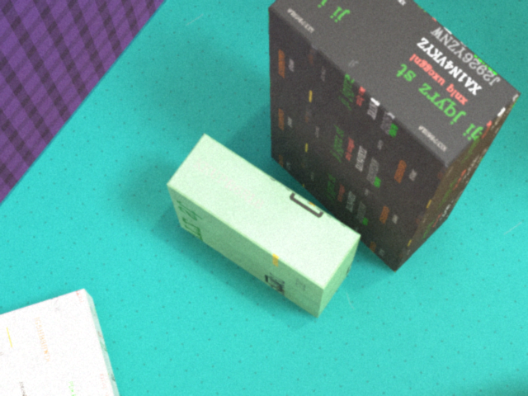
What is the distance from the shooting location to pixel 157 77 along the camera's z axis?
561mm

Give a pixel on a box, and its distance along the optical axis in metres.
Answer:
[379,115], 0.378 metres

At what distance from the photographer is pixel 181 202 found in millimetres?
482

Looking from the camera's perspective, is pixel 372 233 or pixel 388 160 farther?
pixel 372 233

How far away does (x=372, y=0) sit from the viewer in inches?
15.05

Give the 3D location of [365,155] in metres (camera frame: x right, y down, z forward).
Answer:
(0.040, -0.017, 0.425)

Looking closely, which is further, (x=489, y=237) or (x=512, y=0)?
(x=512, y=0)

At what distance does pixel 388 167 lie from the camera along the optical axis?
1.358ft

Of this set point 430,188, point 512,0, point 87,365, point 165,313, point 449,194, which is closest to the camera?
point 430,188

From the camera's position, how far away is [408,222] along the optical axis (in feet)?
1.468

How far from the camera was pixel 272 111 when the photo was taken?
481 mm

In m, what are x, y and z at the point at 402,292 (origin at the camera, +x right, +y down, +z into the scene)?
(0.068, 0.047, 0.527)

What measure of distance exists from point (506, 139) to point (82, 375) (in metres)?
0.243

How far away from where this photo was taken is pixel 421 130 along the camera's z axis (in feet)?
1.209

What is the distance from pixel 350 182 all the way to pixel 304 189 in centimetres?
7.4

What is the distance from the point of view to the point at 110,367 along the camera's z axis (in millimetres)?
515

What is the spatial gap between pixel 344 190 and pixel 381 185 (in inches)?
1.98
